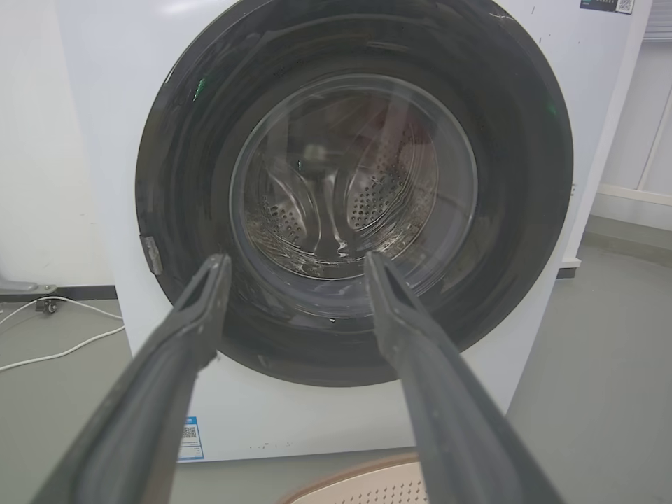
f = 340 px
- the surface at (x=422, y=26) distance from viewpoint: 32.2 centimeters
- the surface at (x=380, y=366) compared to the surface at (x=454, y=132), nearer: the surface at (x=454, y=132)
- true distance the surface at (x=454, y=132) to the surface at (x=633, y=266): 144.2 centimeters
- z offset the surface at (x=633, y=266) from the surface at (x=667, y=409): 62.7 centimeters
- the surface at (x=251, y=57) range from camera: 31.3 centimeters
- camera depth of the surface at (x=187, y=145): 34.2 centimeters
